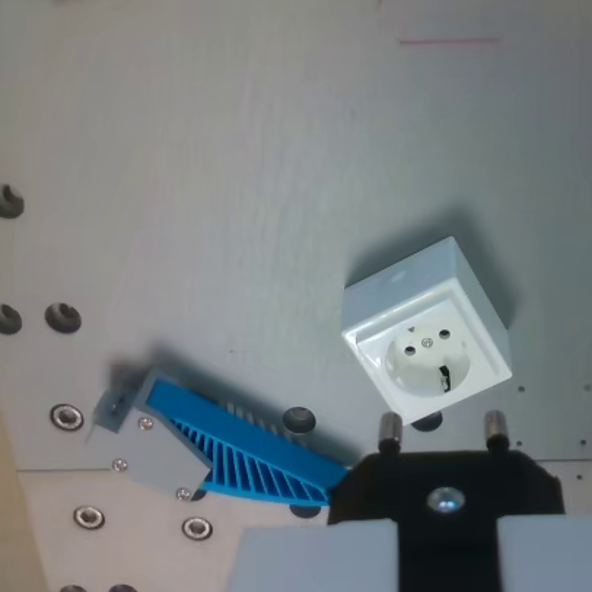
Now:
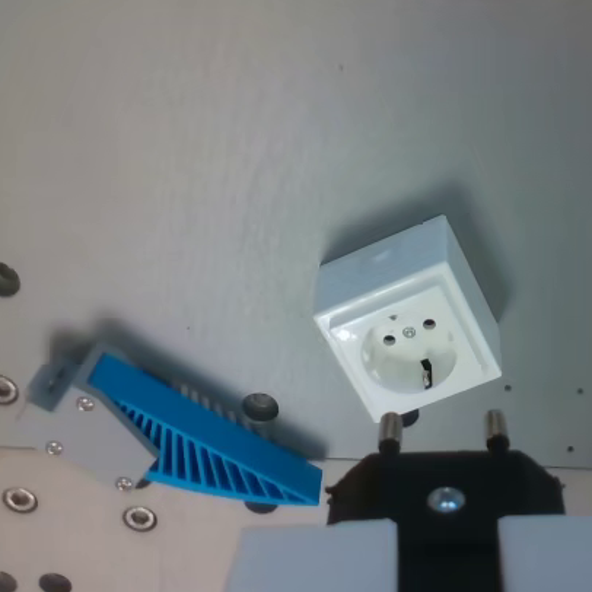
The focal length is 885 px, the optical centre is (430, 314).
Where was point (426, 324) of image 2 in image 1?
[442, 334]
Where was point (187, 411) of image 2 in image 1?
[234, 426]
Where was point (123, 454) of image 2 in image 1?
[180, 466]
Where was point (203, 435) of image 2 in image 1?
[250, 446]
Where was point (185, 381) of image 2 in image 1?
[231, 399]
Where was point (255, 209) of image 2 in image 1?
[285, 242]
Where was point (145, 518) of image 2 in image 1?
[201, 528]
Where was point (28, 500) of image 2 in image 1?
[96, 518]
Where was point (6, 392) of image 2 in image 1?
[73, 420]
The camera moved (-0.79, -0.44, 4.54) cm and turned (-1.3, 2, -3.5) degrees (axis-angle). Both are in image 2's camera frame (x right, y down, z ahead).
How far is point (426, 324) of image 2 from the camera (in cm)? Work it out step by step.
Match in image 1: (442, 334)
Lens distortion: small
Corrected for the turn = (442, 334) rotated by (1.3, -2, 3.5) degrees = (410, 314)
Disparity in x = 410 − 426 = -16 px
Pixels from centre = 410 − 430 = -20 px
Depth = (focal length × move right − pixels from centre × move ahead) ÷ disparity = (885 × (-0.79) − (-20) × 4.54) ÷ (-16) = (-699.15 − (-90.8)) ÷ (-16) = -608.35 ÷ (-16) = 38.0 cm
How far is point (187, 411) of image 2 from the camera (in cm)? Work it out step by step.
Match in image 1: (234, 426)
Lens distortion: small
Corrected for the turn = (234, 426) rotated by (1.3, -2, 3.5) degrees = (196, 393)
Disparity in y = 393 − 411 = -18 px
Pixels from centre = 393 − 314 = 79 px
Depth = (focal length × move down − pixels from centre × move ahead) ÷ disparity = (885 × (-0.44) − 79 × 4.54) ÷ (-18) = (-389.4 − 358.66) ÷ (-18) = -748.06 ÷ (-18) = 41.6 cm
